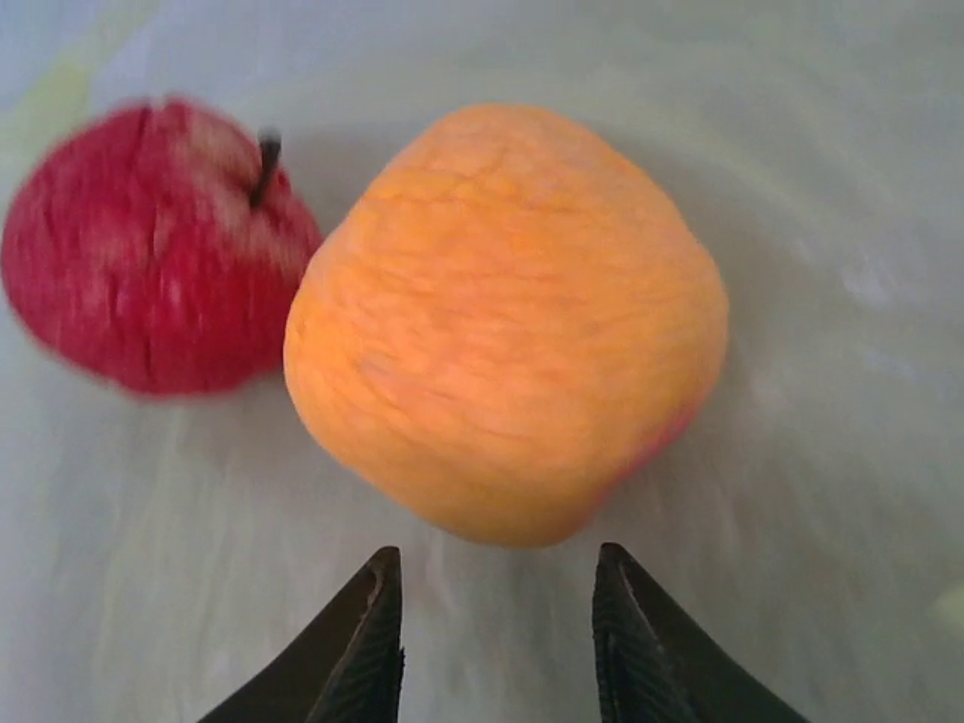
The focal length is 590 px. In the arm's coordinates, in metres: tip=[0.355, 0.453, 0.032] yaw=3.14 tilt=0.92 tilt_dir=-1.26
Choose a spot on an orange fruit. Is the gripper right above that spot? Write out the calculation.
Orange fruit: at (505, 324)
Where the gripper would land: (538, 583)
Error right in the image ≈ 0.013 m (measured parallel to the ground, though from here the point appears left of the landing spot)
Error up in the image ≈ 0.030 m
Image right, in the arm's axes = (cos(yaw), sin(yaw)) = (cos(3.14), sin(3.14)) = (-1.000, 0.002)
Image up, in the arm's axes = (-sin(yaw), cos(yaw)) = (-0.002, -1.000)
Move = error right * image right + error up * image up = 0.013 * (-1.000, 0.002) + 0.030 * (-0.002, -1.000) = (-0.013, -0.030) m
New position = tip + move = (0.355, 0.453) + (-0.013, -0.030) = (0.342, 0.423) m
Distance to move = sqrt((-0.013)^2 + (-0.030)^2) = 0.033 m
Lined up (within 0.02 m)? 0.033 >= 0.02, so no
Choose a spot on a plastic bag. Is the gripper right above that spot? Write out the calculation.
Plastic bag: at (844, 226)
Where the gripper would land: (538, 583)
Error right in the image ≈ 0.065 m
Error up in the image ≈ 0.062 m
Image right, in the arm's axes = (cos(yaw), sin(yaw)) = (cos(3.14), sin(3.14)) = (-1.000, 0.002)
Image up, in the arm's axes = (-sin(yaw), cos(yaw)) = (-0.002, -1.000)
Move = error right * image right + error up * image up = 0.065 * (-1.000, 0.002) + 0.062 * (-0.002, -1.000) = (-0.065, -0.062) m
New position = tip + move = (0.355, 0.453) + (-0.065, -0.062) = (0.290, 0.391) m
Distance to move = sqrt((-0.065)^2 + (-0.062)^2) = 0.090 m
Lined up (within 0.02 m)? 0.090 >= 0.02, so no
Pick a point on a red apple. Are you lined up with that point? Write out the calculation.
Red apple: at (151, 249)
Where the gripper would land: (538, 583)
Error right in the image ≈ -0.056 m
Error up in the image ≈ 0.057 m
Image right, in the arm's axes = (cos(yaw), sin(yaw)) = (cos(3.14), sin(3.14)) = (-1.000, 0.002)
Image up, in the arm's axes = (-sin(yaw), cos(yaw)) = (-0.002, -1.000)
Move = error right * image right + error up * image up = -0.056 * (-1.000, 0.002) + 0.057 * (-0.002, -1.000) = (0.056, -0.057) m
New position = tip + move = (0.355, 0.453) + (0.056, -0.057) = (0.411, 0.396) m
Distance to move = sqrt(0.056^2 + (-0.057)^2) = 0.080 m
Lined up (within 0.02 m)? 0.080 >= 0.02, so no
